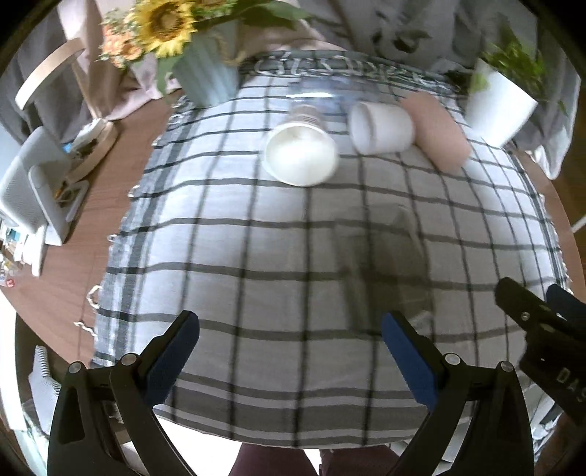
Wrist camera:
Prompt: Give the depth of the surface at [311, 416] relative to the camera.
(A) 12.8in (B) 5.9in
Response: B

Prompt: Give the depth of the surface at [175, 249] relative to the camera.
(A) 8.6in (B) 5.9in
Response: A

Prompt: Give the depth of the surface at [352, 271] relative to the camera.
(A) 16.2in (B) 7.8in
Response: B

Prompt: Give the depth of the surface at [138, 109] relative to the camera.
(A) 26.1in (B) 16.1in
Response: B

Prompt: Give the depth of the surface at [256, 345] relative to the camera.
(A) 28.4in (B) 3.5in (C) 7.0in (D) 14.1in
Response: C

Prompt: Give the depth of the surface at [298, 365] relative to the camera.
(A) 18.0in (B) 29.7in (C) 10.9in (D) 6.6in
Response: D

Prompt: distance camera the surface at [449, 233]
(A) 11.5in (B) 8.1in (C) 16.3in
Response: B

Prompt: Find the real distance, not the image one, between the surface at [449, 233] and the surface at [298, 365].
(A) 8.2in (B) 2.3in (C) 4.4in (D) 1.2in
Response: A

